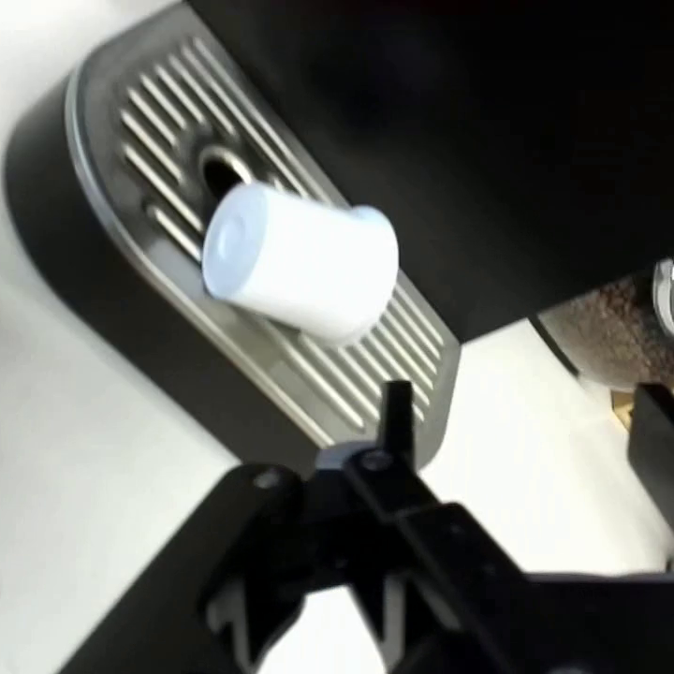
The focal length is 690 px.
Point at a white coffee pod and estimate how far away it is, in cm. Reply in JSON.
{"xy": [301, 268], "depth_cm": 21.5}
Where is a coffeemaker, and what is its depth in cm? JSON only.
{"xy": [151, 104], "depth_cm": 22.6}
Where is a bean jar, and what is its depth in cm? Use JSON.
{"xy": [605, 332], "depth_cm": 55.6}
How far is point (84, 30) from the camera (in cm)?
27.6
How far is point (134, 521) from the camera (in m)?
0.215
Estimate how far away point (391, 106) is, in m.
0.282
